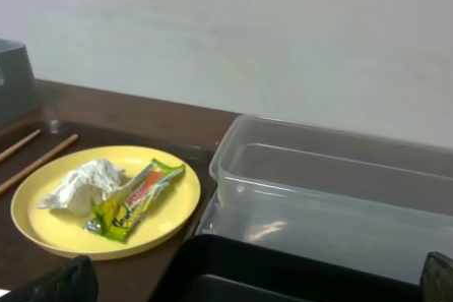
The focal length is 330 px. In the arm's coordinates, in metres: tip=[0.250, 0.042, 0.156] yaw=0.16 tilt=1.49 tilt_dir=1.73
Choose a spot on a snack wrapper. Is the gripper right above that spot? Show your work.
Snack wrapper: pixel (120, 212)
Where the gripper would land: below the image
Gap right in the image ≈ -0.122 m
Gap up in the image ≈ 0.196 m
Image right, in the arm's axes = (cos(yaw), sin(yaw)) = (cos(0.16), sin(0.16)) = (0.987, 0.159)
Image up, in the arm's axes = (-sin(yaw), cos(yaw)) = (-0.159, 0.987)
Move = gap right · image right + gap up · image up = -0.122 · (0.987, 0.159) + 0.196 · (-0.159, 0.987) = (-0.152, 0.174) m
New position = tip + move = (0.250, 0.042) + (-0.152, 0.174) = (0.098, 0.216) m
Length of the move = √((-0.152)² + 0.174²) = 0.231 m
Lined up (within 0.02 m)? 0.231 ≥ 0.02, so no
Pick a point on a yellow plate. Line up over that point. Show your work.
Yellow plate: pixel (53, 229)
Where the gripper would land: below the image
Gap right in the image ≈ -0.181 m
Gap up in the image ≈ 0.177 m
Image right, in the arm's axes = (cos(yaw), sin(yaw)) = (cos(0.16), sin(0.16)) = (0.987, 0.159)
Image up, in the arm's axes = (-sin(yaw), cos(yaw)) = (-0.159, 0.987)
Move = gap right · image right + gap up · image up = -0.181 · (0.987, 0.159) + 0.177 · (-0.159, 0.987) = (-0.207, 0.146) m
New position = tip + move = (0.250, 0.042) + (-0.207, 0.146) = (0.043, 0.188) m
Length of the move = √((-0.207)² + 0.146²) = 0.253 m
Lined up already (within 0.02 m)? 0.253 ≥ 0.02, so no
